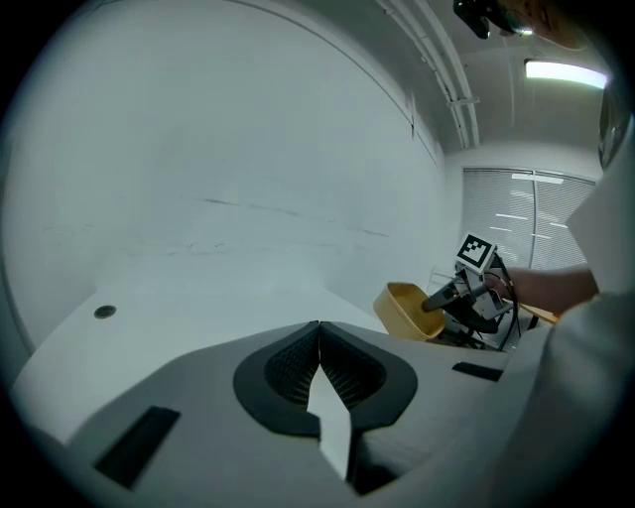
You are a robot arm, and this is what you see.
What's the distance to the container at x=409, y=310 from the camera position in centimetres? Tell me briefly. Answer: 30.6 cm or so.
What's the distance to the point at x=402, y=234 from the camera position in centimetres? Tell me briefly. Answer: 114.5 cm or so.
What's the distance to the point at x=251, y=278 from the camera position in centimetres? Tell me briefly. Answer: 50.5 cm or so.
